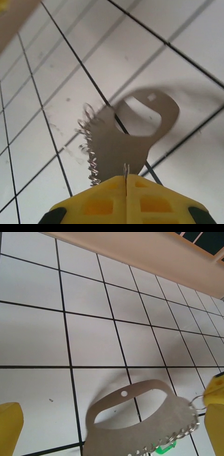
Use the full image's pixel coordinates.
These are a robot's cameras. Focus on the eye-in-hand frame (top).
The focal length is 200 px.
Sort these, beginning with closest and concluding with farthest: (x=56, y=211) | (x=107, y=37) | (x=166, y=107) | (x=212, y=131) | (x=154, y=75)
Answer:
(x=56, y=211) < (x=212, y=131) < (x=166, y=107) < (x=154, y=75) < (x=107, y=37)

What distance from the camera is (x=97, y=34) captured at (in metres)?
0.310

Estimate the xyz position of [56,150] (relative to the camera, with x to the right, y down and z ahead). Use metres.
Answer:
(-0.077, 0.053, 0.276)

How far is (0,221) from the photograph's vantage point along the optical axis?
298 mm

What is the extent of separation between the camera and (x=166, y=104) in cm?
19.9

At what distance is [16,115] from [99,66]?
7.97 inches

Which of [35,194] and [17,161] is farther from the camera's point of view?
[17,161]

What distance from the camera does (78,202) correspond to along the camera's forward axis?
6.8 cm

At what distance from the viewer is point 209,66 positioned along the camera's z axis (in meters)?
0.184

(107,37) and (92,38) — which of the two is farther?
(92,38)

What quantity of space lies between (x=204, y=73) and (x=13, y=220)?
0.312 meters

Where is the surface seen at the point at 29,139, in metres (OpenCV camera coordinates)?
(-0.134, 0.044, 0.326)

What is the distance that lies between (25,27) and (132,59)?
38.4cm

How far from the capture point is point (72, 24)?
14.51 inches

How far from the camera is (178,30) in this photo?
0.720 ft

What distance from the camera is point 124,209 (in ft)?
0.204

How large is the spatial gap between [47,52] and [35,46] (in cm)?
6.3
